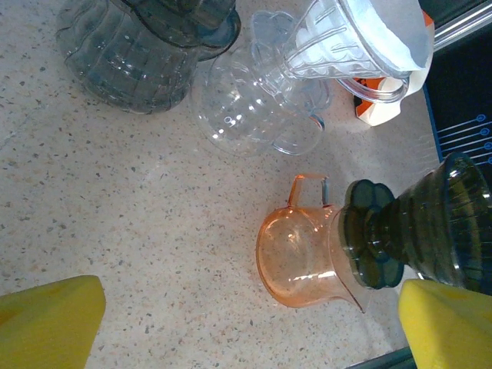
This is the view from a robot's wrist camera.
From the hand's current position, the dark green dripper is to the right.
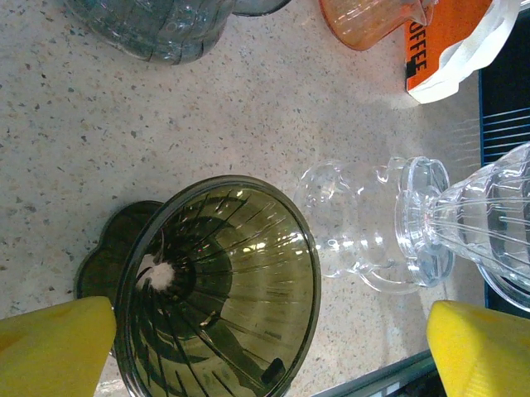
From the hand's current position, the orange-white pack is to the right.
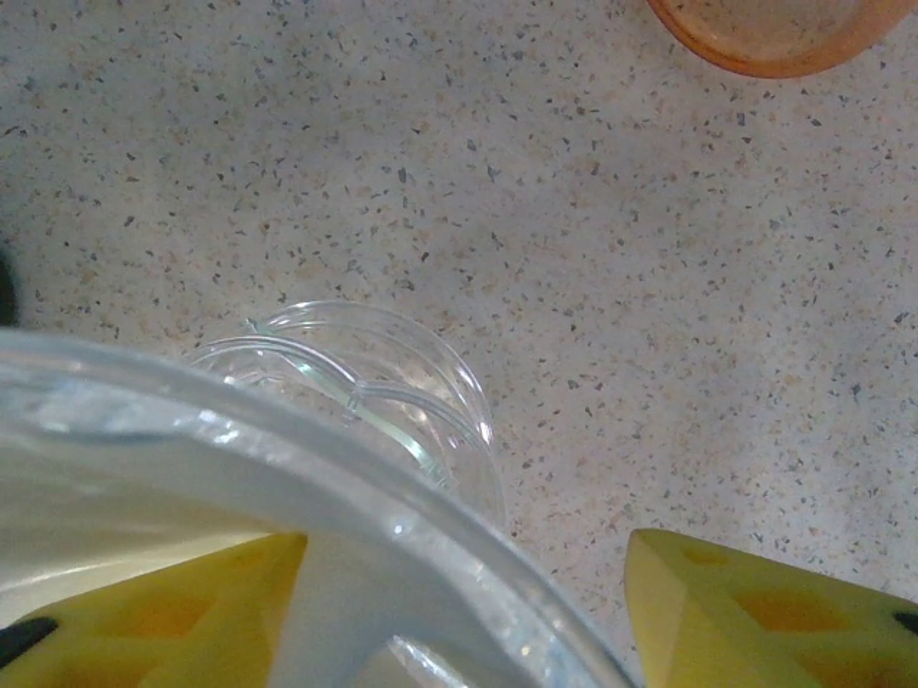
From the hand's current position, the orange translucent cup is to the right.
